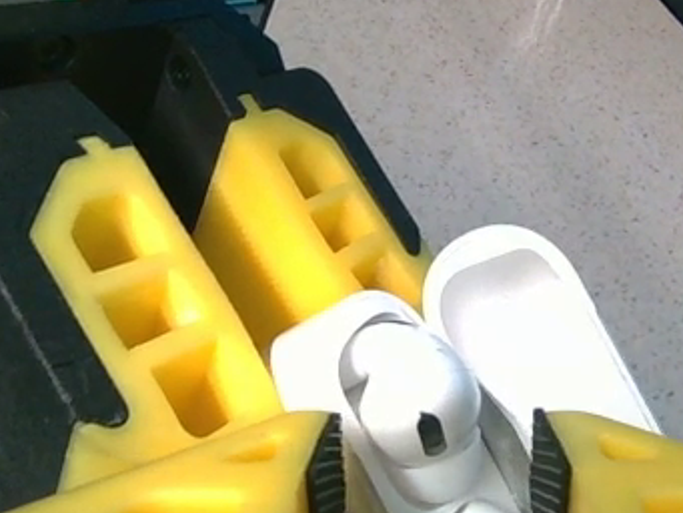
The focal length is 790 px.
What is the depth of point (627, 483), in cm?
7.1
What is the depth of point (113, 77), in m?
0.126
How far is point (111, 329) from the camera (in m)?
0.093
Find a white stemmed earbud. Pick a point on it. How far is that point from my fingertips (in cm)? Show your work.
Where the fingertips would meet: at (435, 449), depth ≈ 9.3 cm
White stemmed earbud: at (417, 395), depth ≈ 9.3 cm
Ahead = object depth − fingertip depth = 9.3 − 9.3 = 0.0 cm
Right of the fingertips ≈ -0.2 cm
Down from the fingertips ≈ -0.7 cm
Distance = √(ahead² + right² + down²) = √(0.0² + (-0.2)² + (-0.7)²) = 0.7 cm
